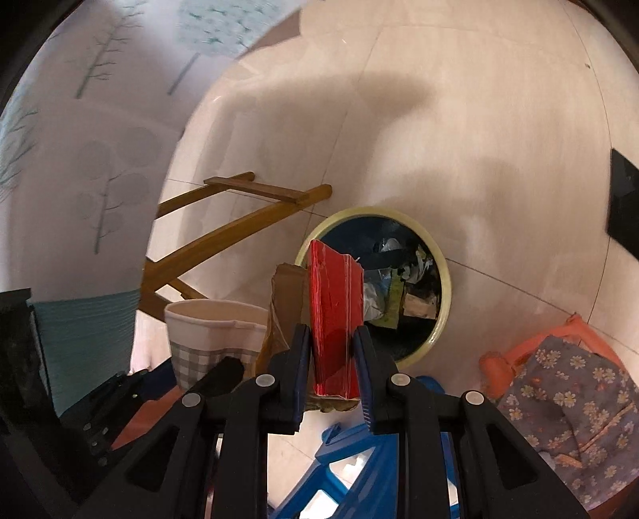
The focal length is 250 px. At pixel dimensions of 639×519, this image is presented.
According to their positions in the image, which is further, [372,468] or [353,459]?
[353,459]

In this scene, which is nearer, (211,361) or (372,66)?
(211,361)

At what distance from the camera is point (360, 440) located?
43.7cm

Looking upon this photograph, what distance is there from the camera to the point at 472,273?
477 millimetres

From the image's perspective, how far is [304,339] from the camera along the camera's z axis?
10.4 centimetres

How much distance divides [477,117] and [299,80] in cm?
66.5

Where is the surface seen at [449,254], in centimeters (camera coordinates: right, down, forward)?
(26.8, -4.1, 50.6)

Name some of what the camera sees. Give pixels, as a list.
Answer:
- round bin (435, 319)
- tablecloth (99, 120)

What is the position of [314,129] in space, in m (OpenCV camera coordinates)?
(-0.051, -0.463, 0.694)

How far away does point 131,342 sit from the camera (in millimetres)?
219

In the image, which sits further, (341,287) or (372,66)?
(372,66)

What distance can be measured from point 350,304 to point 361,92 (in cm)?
75.7

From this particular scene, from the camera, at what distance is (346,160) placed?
64.1cm

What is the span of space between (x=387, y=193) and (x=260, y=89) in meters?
0.796

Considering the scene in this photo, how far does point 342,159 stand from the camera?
64.5cm

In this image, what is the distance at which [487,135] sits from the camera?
1.438ft

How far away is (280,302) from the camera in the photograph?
0.136 metres

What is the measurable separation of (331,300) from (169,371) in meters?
0.113
